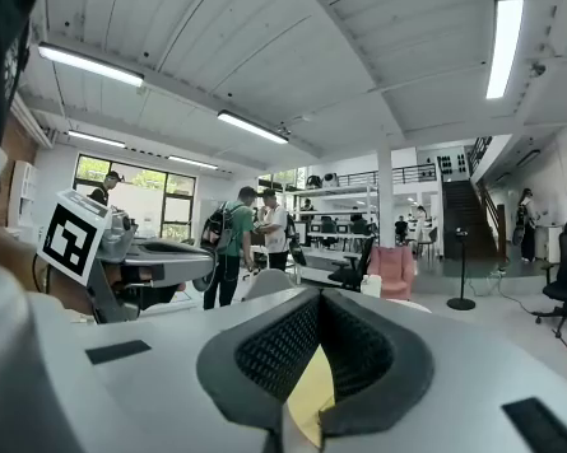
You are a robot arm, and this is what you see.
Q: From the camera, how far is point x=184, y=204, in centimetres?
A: 582.1 centimetres
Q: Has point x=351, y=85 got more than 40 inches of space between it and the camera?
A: Yep
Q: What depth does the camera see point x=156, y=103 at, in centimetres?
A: 249.6 centimetres
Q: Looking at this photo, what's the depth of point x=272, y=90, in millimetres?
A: 2161 millimetres
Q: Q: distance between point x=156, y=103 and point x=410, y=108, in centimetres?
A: 391.8 centimetres
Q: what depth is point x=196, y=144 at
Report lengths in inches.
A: 162.4 inches
